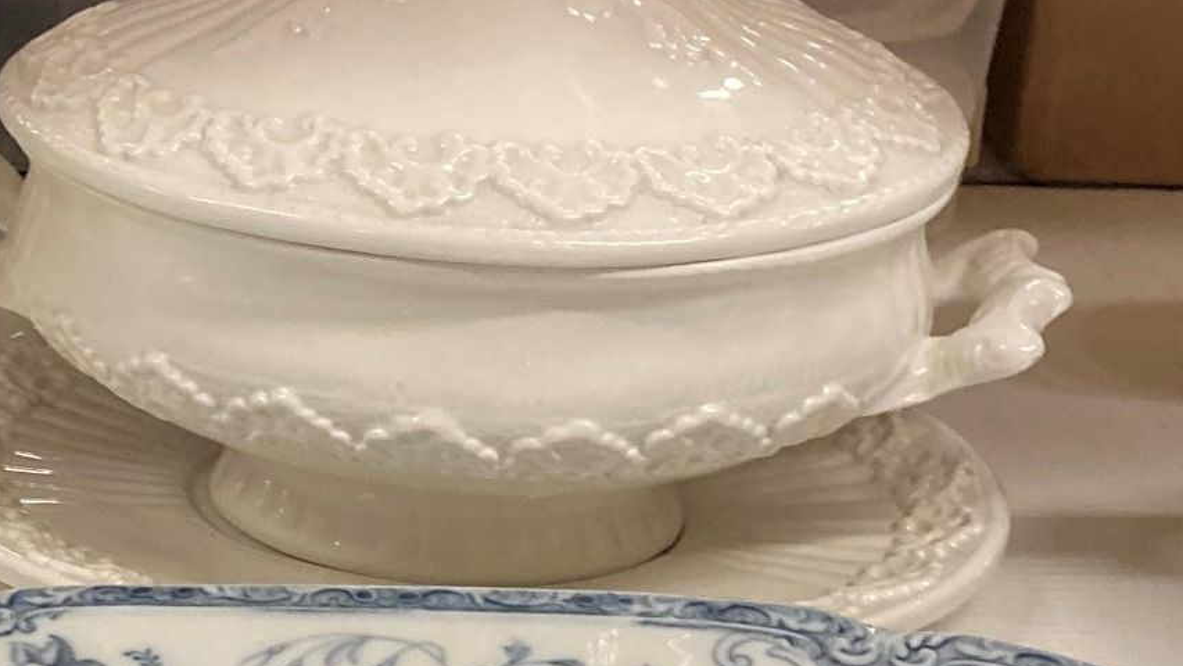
Query: Could you work out the distance between the tureen lid at (486, 83) and the white ceramic tureen at (477, 219)? Round it. Tell me briefly.
Result: The distance is about 5 cm.
Query: Depth reading at the white ceramic tureen? Round it. Tell me briefly.
Result: I'd say 104 cm.
